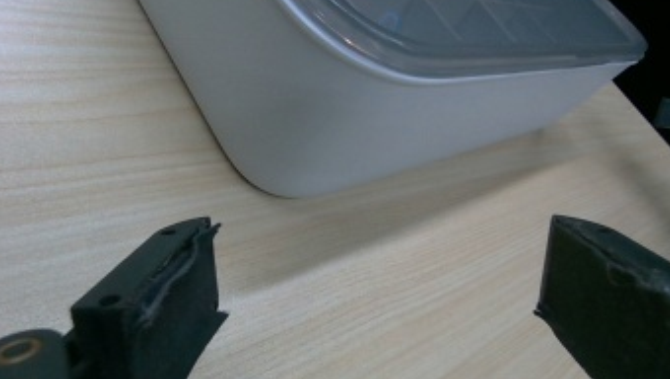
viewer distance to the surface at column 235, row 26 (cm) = 14.5
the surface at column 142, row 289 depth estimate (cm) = 6.8
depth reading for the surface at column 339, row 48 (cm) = 11.8
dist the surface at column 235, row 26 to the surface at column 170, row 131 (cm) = 5.5
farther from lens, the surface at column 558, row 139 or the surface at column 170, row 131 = surface at column 558, row 139
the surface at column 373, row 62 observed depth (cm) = 12.1
